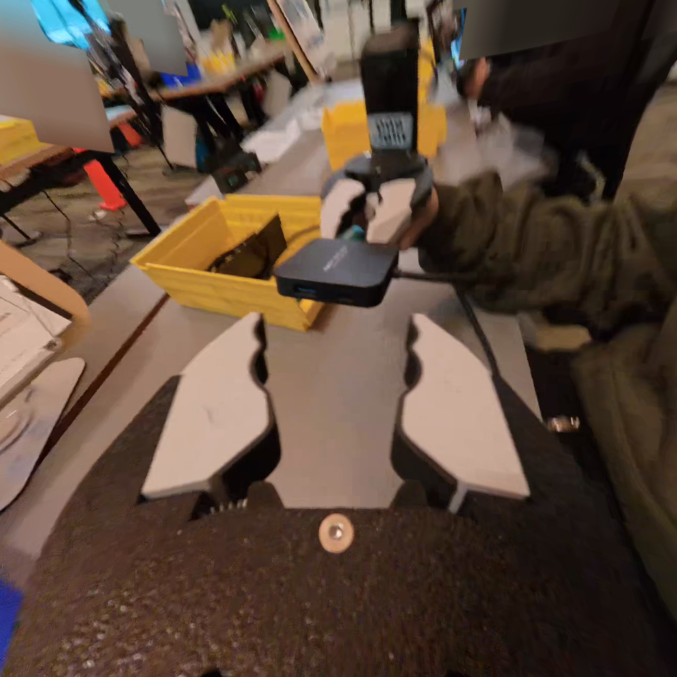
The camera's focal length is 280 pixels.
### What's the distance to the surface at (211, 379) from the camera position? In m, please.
0.087 meters

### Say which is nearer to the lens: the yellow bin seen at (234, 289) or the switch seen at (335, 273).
the switch

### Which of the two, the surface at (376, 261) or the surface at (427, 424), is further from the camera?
the surface at (376, 261)

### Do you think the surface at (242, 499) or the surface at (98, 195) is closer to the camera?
the surface at (242, 499)

